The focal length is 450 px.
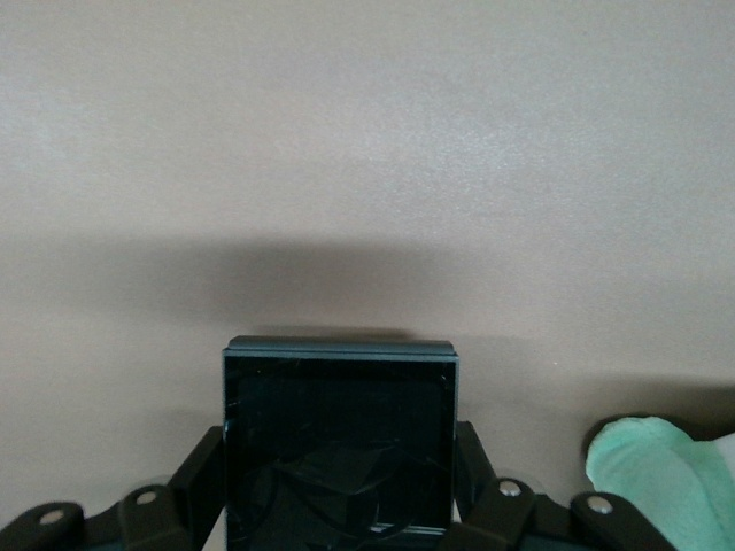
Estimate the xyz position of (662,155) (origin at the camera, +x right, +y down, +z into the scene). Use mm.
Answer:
(109, -46, 165)

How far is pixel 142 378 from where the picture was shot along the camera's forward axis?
0.184 metres

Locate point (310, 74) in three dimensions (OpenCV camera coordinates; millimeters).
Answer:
(-22, -76, 165)

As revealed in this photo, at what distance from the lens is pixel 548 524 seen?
0.102 meters

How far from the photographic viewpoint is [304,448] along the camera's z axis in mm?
133

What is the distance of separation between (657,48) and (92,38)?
20.9 cm

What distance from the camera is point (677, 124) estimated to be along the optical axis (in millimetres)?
163

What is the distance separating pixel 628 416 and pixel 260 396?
0.148 m

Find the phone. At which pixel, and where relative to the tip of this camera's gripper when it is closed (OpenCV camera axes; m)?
[338,442], offset (0.001, -0.010, -0.031)

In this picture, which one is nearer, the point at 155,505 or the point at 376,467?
the point at 155,505

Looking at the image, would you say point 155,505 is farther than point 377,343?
No

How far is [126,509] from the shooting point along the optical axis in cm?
10.4

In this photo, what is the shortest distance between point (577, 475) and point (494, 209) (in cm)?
11.6

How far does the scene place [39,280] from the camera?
17.9 centimetres

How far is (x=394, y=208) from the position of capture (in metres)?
0.171

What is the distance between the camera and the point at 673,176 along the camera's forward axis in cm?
16.6

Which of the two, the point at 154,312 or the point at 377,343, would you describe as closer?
the point at 377,343

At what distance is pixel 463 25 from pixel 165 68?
112 millimetres
